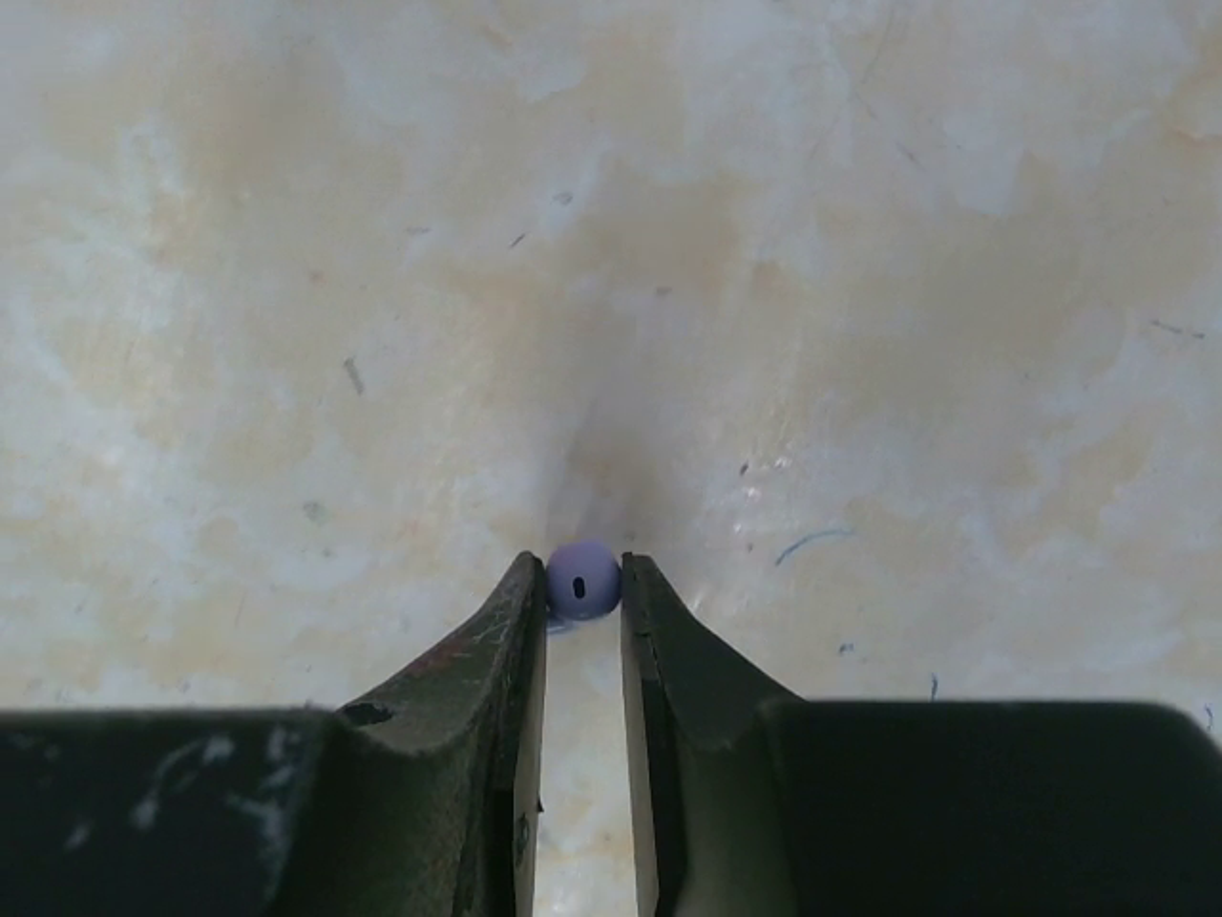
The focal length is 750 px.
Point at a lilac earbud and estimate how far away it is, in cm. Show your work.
Location: (583, 572)
Edge pixels: (583, 541), (583, 619)
Size in pixels = 619 − 541 = 78 px
Real size ≈ 1.5 cm
Depth = focal length × real size ÷ size in pixels = 750 × 1.5 ÷ 78 = 14.4 cm
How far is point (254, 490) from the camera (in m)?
0.160
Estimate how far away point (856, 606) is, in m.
0.168
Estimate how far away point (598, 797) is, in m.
0.181
